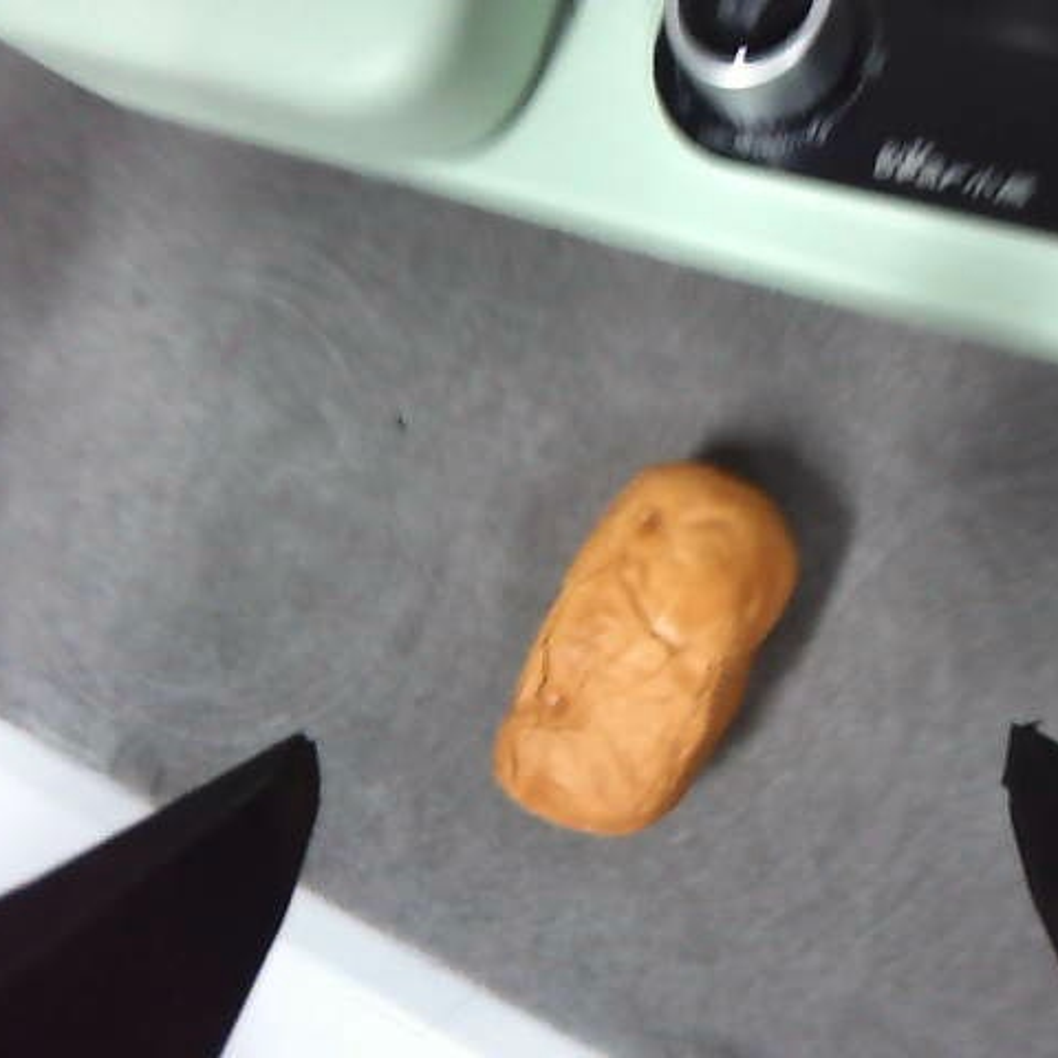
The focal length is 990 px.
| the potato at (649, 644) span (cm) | 8.9 |
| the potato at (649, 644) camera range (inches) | 8.5 |
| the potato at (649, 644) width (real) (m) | 0.049 |
